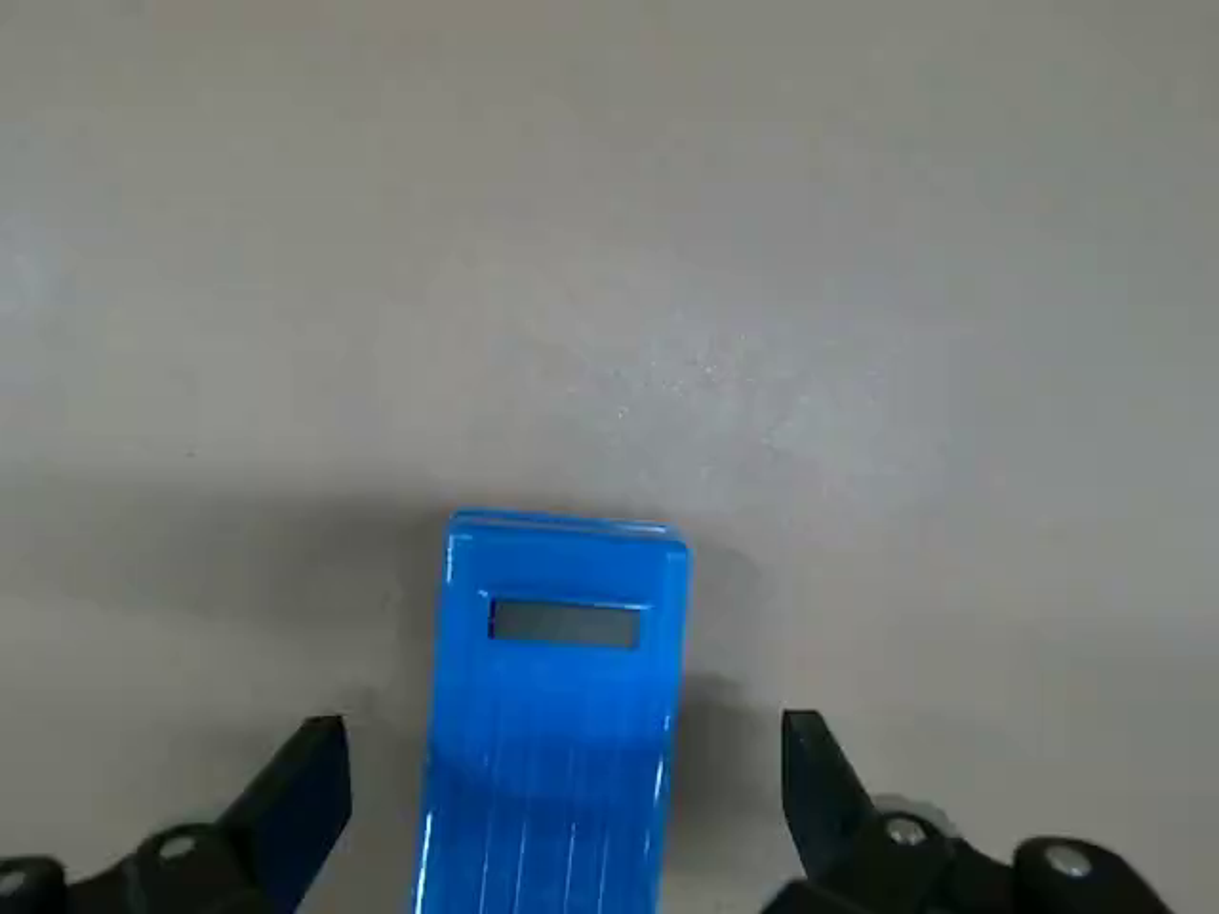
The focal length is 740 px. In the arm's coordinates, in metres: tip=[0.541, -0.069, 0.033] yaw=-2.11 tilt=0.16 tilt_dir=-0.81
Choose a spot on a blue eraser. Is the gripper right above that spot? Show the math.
Blue eraser: pixel (555, 707)
Where the gripper would land: (571, 718)
Offset right in the image ≈ -0.003 m
Offset up in the image ≈ 0.004 m
Image right, in the arm's axes = (cos(yaw), sin(yaw)) = (cos(-2.11), sin(-2.11)) = (-0.513, -0.858)
Image up, in the arm's axes = (-sin(yaw), cos(yaw)) = (0.858, -0.513)
Move = offset right × image right + offset up × image up = -0.003 × (-0.513, -0.858) + 0.004 × (0.858, -0.513) = (0.005, 0.001) m
New position = tip + move = (0.541, -0.069) + (0.005, 0.001) = (0.546, -0.068) m
Distance to move = √(0.005² + 0.001²) = 0.005 m
Lined up (within 0.02 m)? 0.005 < 0.02, so yes
